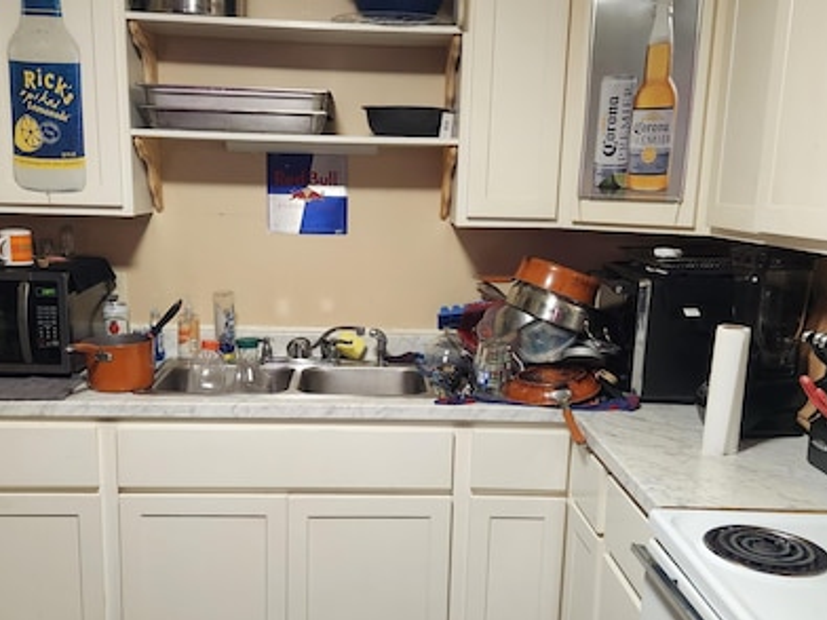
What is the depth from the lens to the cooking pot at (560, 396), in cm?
218.9
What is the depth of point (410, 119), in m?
2.373
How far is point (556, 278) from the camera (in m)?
2.225
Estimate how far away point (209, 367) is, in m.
2.506
